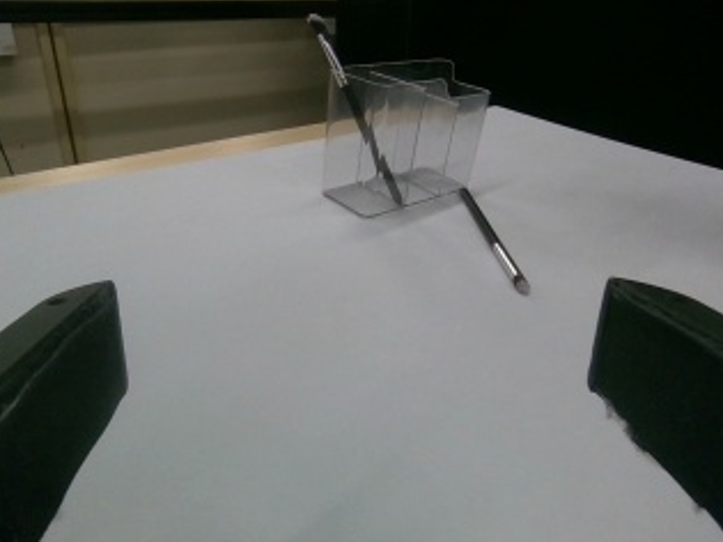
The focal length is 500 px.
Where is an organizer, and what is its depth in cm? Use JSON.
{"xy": [423, 111], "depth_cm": 36.0}
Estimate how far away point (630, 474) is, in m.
0.202
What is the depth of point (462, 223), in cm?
38.5
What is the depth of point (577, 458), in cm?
20.7
